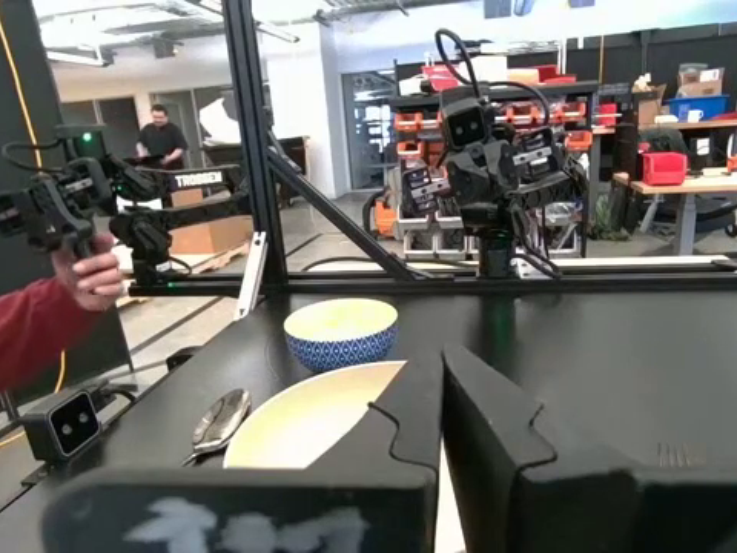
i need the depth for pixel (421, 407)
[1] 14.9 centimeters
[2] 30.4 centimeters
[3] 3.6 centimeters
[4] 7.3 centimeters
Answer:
4
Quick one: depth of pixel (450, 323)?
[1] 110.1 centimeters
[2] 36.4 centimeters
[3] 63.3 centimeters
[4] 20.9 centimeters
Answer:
3
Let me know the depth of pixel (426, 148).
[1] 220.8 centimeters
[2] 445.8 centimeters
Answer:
1
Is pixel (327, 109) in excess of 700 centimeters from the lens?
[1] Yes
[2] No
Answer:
2
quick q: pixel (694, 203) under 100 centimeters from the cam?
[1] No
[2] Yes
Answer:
1
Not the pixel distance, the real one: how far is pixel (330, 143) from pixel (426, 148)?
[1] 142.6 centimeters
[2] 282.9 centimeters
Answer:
2
